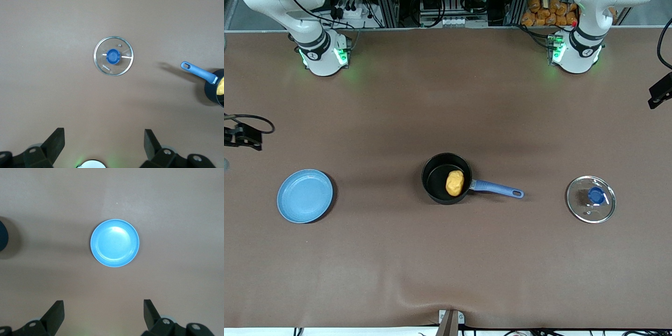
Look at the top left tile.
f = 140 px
**Question:** Does the lid at pixel x=113, y=61 lie closer than 31 centimetres to the tips of the claw? Yes or no?
**Answer:** No.

